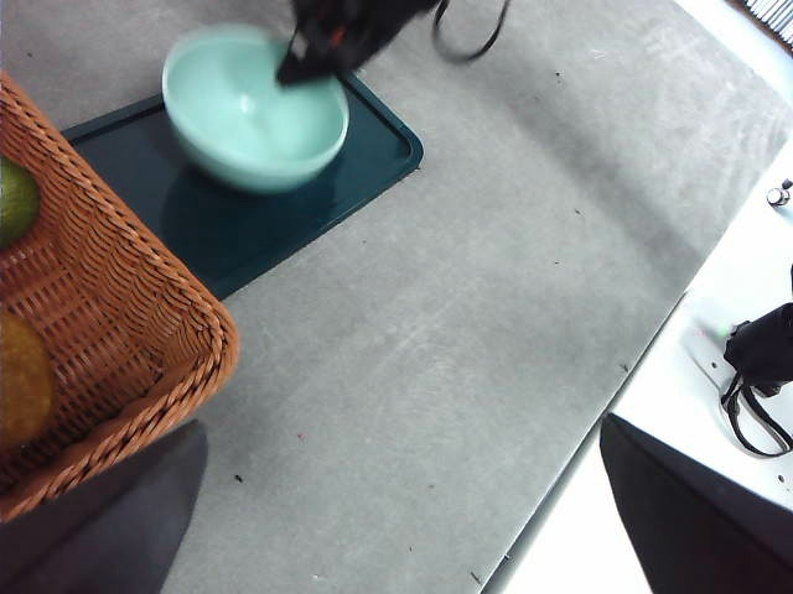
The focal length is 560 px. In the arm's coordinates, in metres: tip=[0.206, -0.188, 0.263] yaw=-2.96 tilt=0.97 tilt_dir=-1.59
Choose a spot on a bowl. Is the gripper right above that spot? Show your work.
Bowl: at (254, 111)
Where the gripper would land: (287, 578)
Gap right in the image: about -0.067 m
Gap up in the image: about 0.312 m
Image right, in the arm's axes = (cos(yaw), sin(yaw)) = (cos(-2.96), sin(-2.96)) = (-0.984, -0.181)
Image up, in the arm's axes = (-sin(yaw), cos(yaw)) = (0.181, -0.984)
Move = gap right * image right + gap up * image up = -0.067 * (-0.984, -0.181) + 0.312 * (0.181, -0.984) = (0.122, -0.295) m
Goal = tip + move = (0.206, -0.188) + (0.122, -0.295) = (0.328, -0.483) m
Distance to move = sqrt(0.122^2 + (-0.295)^2) = 0.319 m
Lined up (within 0.02 m)? 0.319 >= 0.02, so no
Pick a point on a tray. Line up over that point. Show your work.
Tray: at (373, 149)
Where the gripper would land: (287, 578)
Gap right in the image: about 0.033 m
Gap up in the image: about 0.336 m
Image right, in the arm's axes = (cos(yaw), sin(yaw)) = (cos(-2.96), sin(-2.96)) = (-0.984, -0.181)
Image up, in the arm's axes = (-sin(yaw), cos(yaw)) = (0.181, -0.984)
Move = gap right * image right + gap up * image up = 0.033 * (-0.984, -0.181) + 0.336 * (0.181, -0.984) = (0.028, -0.337) m
Goal = tip + move = (0.206, -0.188) + (0.028, -0.337) = (0.234, -0.525) m
Distance to move = sqrt(0.028^2 + (-0.337)^2) = 0.338 m
Already lined up (within 0.02 m)? 0.338 >= 0.02, so no
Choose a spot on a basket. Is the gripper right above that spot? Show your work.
Basket: at (113, 322)
Where the gripper would land: (287, 578)
Gap right in the image: about -0.122 m
Gap up in the image: about 0.132 m
Image right, in the arm's axes = (cos(yaw), sin(yaw)) = (cos(-2.96), sin(-2.96)) = (-0.984, -0.181)
Image up, in the arm's axes = (-sin(yaw), cos(yaw)) = (0.181, -0.984)
Move = gap right * image right + gap up * image up = -0.122 * (-0.984, -0.181) + 0.132 * (0.181, -0.984) = (0.144, -0.108) m
Goal = tip + move = (0.206, -0.188) + (0.144, -0.108) = (0.350, -0.296) m
Distance to move = sqrt(0.144^2 + (-0.108)^2) = 0.180 m
Lined up (within 0.02 m)? 0.180 >= 0.02, so no
